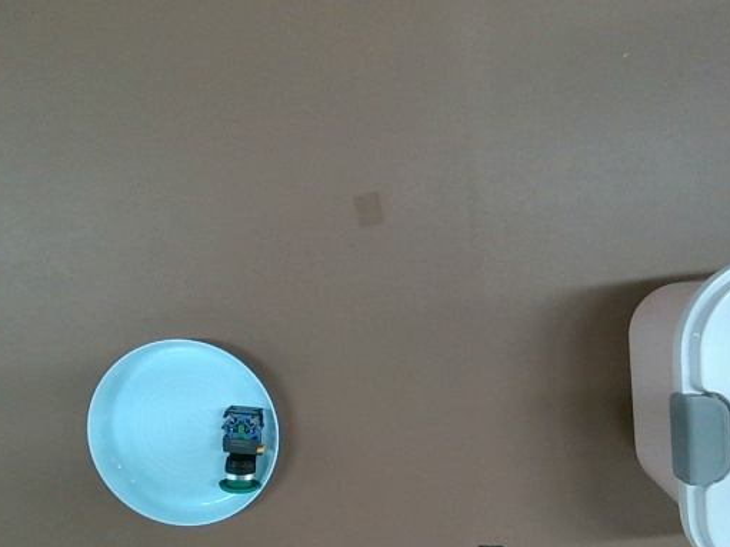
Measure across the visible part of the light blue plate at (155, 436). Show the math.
Physical size ≈ 18.3 cm
Opposite edges: (182, 340), (182, 524)
Apparent size = 524 - 340 = 184 px
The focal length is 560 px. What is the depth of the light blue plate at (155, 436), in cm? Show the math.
Depth = focal length * physical size / apparent size = 560 * 18.3 / 184 = 55.7 cm
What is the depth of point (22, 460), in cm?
55.7
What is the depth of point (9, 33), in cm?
49.9
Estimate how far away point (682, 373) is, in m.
0.375
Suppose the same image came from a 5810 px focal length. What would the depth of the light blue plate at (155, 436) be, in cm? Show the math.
Depth = focal length * physical size / apparent size = 5810 * 18.3 / 184 = 577.8 cm
